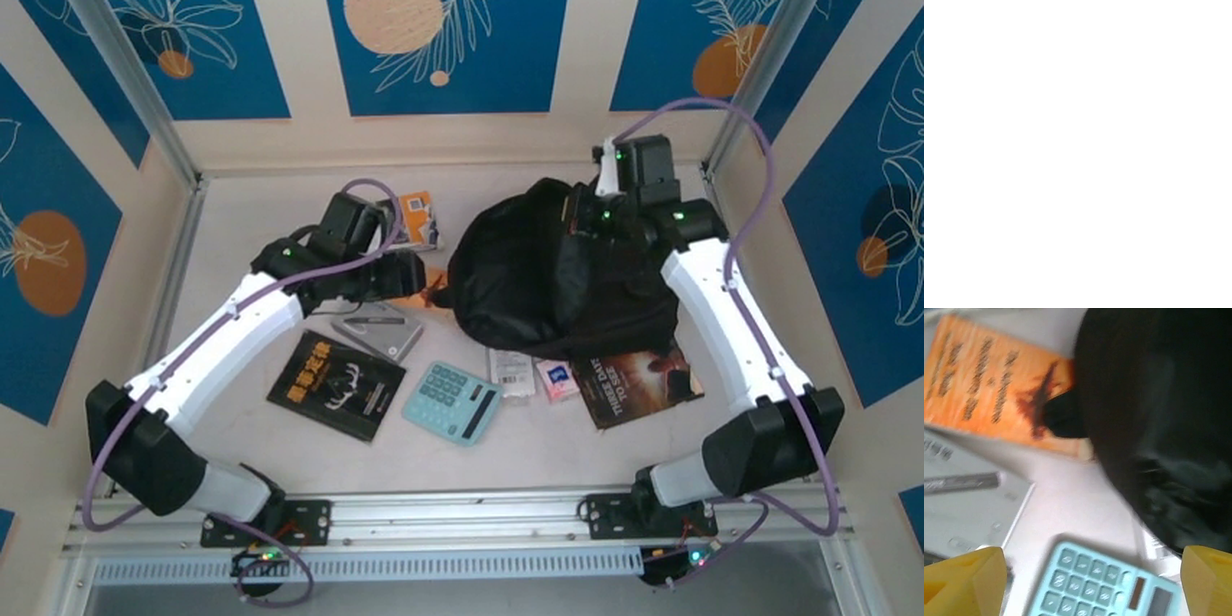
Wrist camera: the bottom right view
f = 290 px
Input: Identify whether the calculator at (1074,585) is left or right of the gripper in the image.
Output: left
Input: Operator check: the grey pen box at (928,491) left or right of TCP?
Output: left
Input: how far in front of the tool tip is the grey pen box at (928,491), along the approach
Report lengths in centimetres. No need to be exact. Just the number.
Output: 12
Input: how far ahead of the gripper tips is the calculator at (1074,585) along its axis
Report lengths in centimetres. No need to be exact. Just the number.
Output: 13
